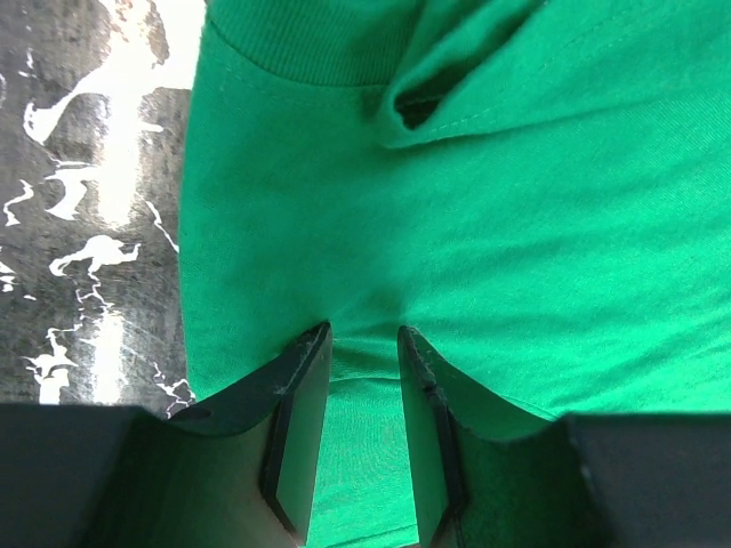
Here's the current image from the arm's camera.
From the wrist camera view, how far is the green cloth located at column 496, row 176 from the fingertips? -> 0.066 metres
